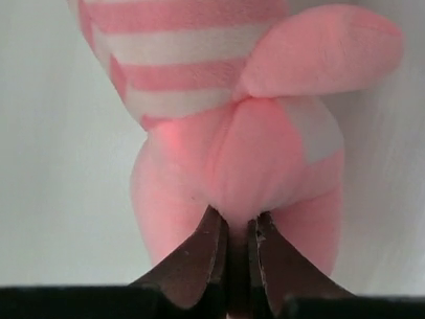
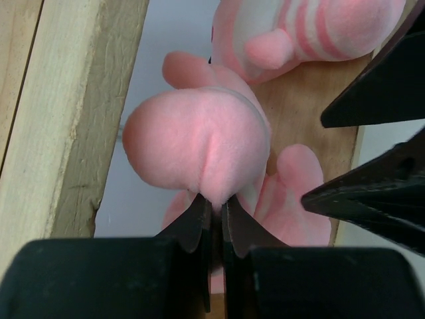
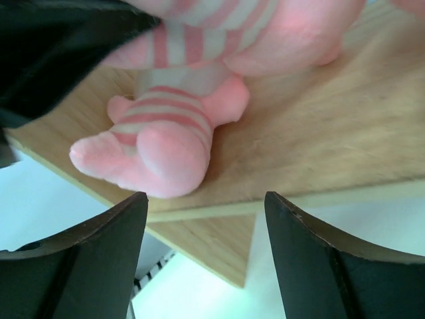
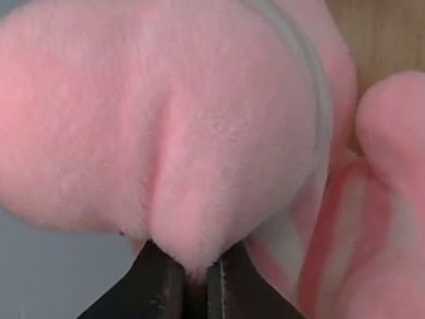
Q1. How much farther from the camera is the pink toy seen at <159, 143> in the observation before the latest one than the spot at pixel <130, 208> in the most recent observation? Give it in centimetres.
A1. 4.9cm

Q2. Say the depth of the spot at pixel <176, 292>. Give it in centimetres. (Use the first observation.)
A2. 7.2cm

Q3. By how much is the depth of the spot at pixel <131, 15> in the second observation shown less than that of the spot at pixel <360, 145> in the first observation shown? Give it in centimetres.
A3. 13.3cm

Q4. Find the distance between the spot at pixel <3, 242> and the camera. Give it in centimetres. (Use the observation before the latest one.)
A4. 42.3cm

